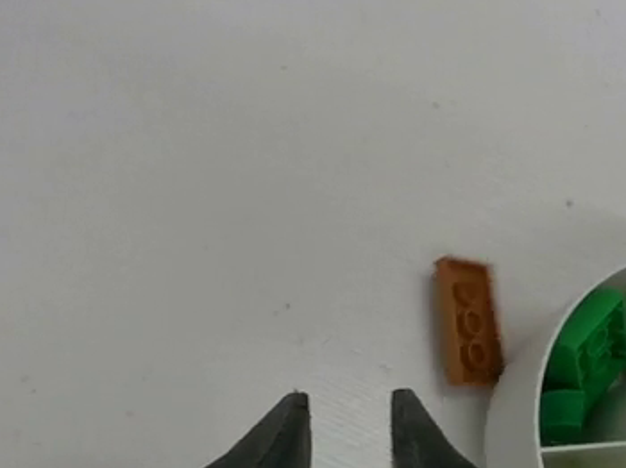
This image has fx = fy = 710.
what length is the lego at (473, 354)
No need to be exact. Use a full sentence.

The longest visible dimension of the lego at (473, 354) is 7 cm.

